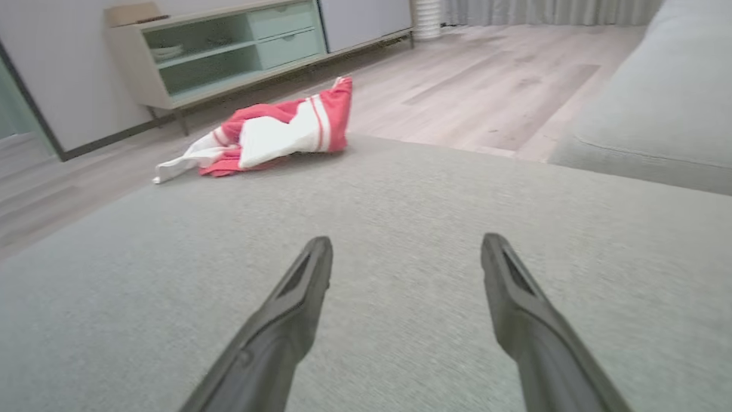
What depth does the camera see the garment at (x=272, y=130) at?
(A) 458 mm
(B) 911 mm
A
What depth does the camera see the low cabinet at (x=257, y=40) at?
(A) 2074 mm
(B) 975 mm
A
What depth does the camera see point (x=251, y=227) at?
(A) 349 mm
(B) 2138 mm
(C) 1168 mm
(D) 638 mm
A
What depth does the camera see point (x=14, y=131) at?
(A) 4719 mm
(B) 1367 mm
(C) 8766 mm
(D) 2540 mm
D
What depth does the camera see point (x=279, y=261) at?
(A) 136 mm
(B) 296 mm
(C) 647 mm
B
